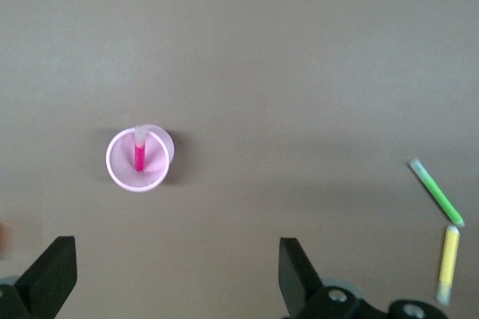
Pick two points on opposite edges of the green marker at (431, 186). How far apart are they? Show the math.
Real size: about 14.2 cm
Opposite edges: (412, 160), (462, 226)
Size in the image = sqrt((462 - 412)^2 + (226 - 160)^2) = 83 px
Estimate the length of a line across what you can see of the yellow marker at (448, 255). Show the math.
Real size: about 13.8 cm
Opposite edges: (442, 303), (453, 225)
Size in the image = sqrt((453 - 442)^2 + (303 - 225)^2) = 79 px
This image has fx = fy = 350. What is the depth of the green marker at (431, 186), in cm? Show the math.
Depth = focal length * real size / size in the image = 350 * 14.2 / 83 = 59.9 cm
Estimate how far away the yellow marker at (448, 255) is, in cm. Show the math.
Depth = focal length * real size / size in the image = 350 * 13.8 / 79 = 61.1 cm
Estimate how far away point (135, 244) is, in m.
0.600
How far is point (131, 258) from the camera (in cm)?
60.2
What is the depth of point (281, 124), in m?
0.575
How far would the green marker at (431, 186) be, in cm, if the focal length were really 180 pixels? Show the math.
Depth = focal length * real size / size in the image = 180 * 14.2 / 83 = 30.8 cm
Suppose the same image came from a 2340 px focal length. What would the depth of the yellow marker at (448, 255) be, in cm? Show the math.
Depth = focal length * real size / size in the image = 2340 * 13.8 / 79 = 408.8 cm
